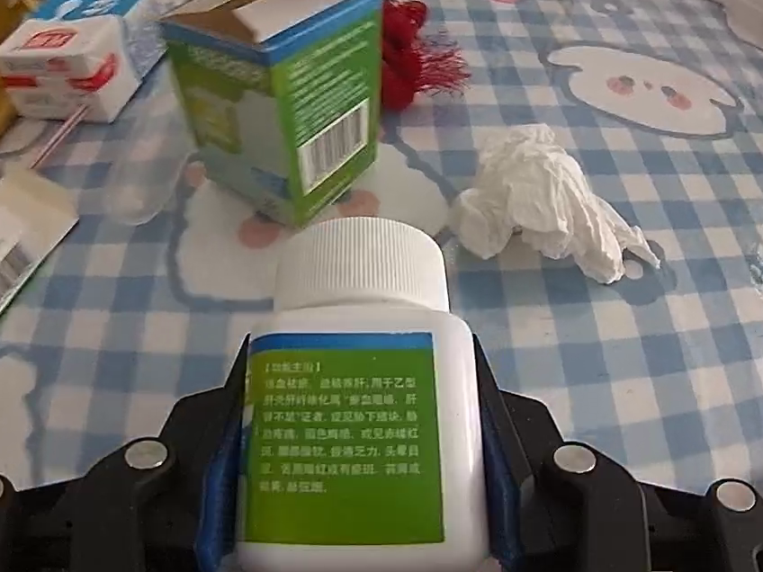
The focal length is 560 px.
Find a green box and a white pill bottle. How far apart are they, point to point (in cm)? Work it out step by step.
Green box: at (274, 58), depth ~ 14.2 cm
White pill bottle: at (360, 484), depth ~ 7.4 cm
Difference in the image plane ~ 8.4 cm
Depth difference = 14.2 - 7.4 = 6.8 cm
Straight-line distance = sqrt(difference in the image plane**2 + depth difference**2) = sqrt(8.4**2 + 6.8**2) = 10.8 cm
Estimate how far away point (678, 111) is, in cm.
24.1
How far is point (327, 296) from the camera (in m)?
0.10
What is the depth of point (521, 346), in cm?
16.6
